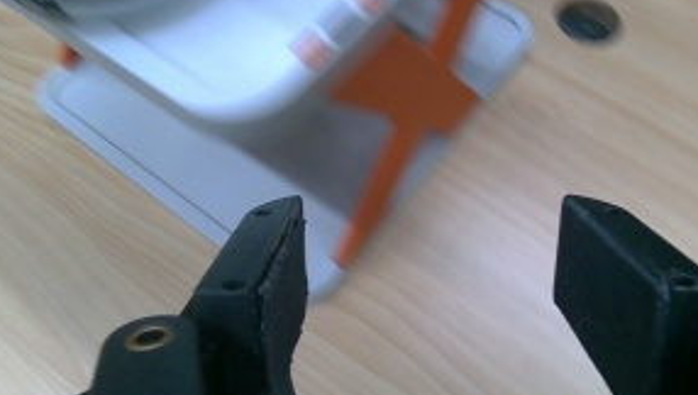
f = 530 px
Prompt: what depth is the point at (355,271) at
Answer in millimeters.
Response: Approx. 305 mm

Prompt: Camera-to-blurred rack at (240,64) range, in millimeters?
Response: Approx. 153 mm

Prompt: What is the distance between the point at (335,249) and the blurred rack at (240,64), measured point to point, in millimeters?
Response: Approx. 162 mm

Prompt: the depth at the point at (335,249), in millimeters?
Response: Approx. 299 mm

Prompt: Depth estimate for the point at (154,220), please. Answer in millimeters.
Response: Approx. 327 mm

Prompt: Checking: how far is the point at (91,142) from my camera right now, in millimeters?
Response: Approx. 347 mm

